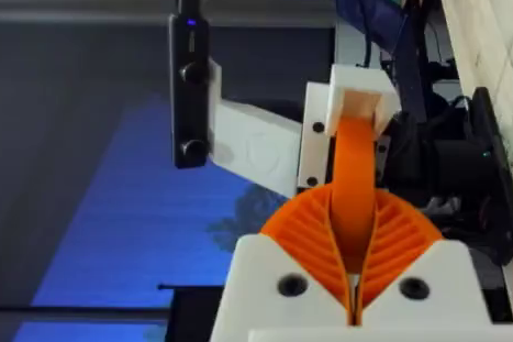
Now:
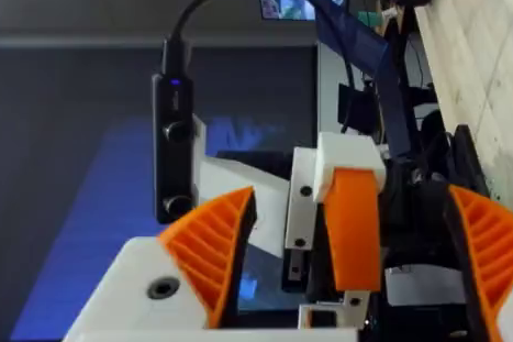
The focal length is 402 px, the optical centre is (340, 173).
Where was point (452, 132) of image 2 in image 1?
[470, 96]
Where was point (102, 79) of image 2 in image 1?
[121, 56]
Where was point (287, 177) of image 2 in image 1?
[300, 119]
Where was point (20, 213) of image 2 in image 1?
[42, 185]
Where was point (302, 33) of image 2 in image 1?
[320, 13]
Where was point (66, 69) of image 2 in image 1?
[86, 45]
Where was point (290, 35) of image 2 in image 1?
[308, 16]
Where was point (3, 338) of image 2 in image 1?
[24, 303]
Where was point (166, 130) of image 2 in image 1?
[182, 71]
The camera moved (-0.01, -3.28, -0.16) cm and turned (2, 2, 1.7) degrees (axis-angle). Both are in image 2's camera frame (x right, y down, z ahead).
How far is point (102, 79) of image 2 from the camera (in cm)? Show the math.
Same point in image 1: (121, 56)
Lens distortion: small
Without the rotation = (121, 56) rotated by (-2, -2, -1.7) degrees = (101, 76)
Parallax in y = 76 − 79 = -3 px, too small to triangulate
Depth by eye ≈ 307.6 cm
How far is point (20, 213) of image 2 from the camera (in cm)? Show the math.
Same point in image 1: (42, 185)
Lens distortion: small
Without the rotation = (42, 185) rotated by (-2, -2, -1.7) degrees = (20, 209)
Parallax in y = 209 − 213 = -4 px, too small to triangulate
Depth by eye ≈ 249.7 cm
